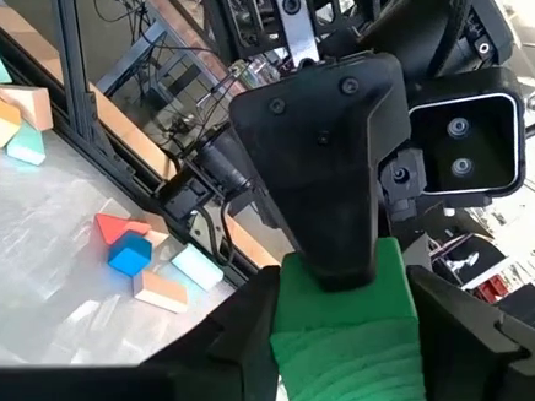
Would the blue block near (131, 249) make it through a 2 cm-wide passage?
No.
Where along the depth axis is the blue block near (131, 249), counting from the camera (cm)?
~39.6 cm.
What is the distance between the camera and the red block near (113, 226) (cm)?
~42.3 cm.
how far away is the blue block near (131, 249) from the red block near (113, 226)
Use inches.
~1.8 in.
